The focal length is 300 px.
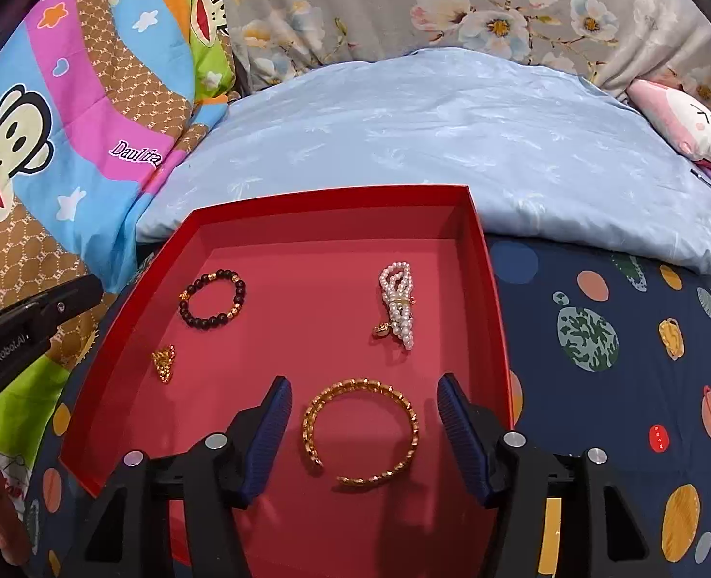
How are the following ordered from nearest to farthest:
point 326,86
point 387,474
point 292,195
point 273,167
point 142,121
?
1. point 387,474
2. point 292,195
3. point 273,167
4. point 142,121
5. point 326,86

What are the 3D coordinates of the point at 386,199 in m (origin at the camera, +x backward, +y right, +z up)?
(-0.214, 0.022, 0.066)

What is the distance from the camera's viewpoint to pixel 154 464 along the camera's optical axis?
0.204ft

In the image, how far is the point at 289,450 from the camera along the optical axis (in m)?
0.139

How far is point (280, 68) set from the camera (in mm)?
798

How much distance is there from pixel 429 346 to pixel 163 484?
0.150m

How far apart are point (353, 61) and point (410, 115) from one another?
0.618 m

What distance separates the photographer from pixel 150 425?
156 millimetres

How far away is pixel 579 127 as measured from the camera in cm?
34.9

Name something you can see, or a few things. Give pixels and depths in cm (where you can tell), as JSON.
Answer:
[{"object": "red tray", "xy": [488, 292], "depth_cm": 13.6}, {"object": "open gold bangle", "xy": [360, 429]}, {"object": "small gold charm", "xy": [163, 364], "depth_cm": 18.4}, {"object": "black bead bracelet", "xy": [213, 299]}, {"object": "pearl strand", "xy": [398, 305]}]

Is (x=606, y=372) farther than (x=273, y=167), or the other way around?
(x=273, y=167)

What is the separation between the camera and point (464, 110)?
376mm

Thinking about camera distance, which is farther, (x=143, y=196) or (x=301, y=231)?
(x=143, y=196)

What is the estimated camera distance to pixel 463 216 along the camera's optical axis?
0.203m

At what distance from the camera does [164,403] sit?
167 mm

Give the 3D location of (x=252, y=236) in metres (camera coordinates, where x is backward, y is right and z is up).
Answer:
(-0.256, -0.092, 0.048)

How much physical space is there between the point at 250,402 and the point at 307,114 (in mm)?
445

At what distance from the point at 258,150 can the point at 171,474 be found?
37.2cm
